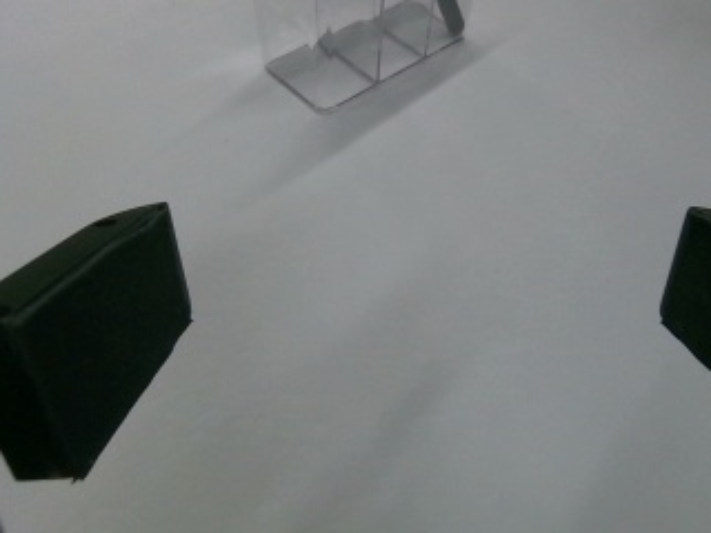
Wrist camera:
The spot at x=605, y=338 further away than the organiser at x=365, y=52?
No
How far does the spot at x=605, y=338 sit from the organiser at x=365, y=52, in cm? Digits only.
19
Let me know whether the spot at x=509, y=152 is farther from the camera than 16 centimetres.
Yes
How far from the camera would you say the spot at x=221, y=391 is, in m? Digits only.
0.19
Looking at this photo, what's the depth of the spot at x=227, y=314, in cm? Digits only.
21
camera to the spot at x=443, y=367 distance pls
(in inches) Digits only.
8
